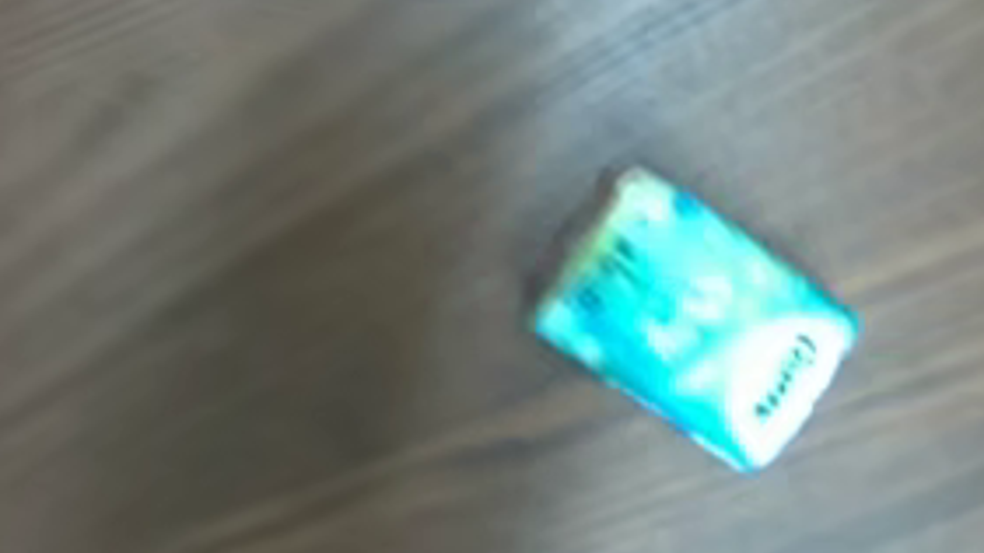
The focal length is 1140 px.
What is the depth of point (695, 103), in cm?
30.9
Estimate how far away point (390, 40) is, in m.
0.297
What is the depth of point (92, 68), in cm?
29.0
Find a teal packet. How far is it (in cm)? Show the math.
Location: (674, 309)
Edges: (576, 240), (818, 401)
Apparent size = √((818 - 576)² + (401 - 240)²) = 291 px
Physical size ≈ 7.6 cm
Distance from the camera = focal length · physical size / apparent size = 1140 · 7.6 / 291 = 29.8 cm
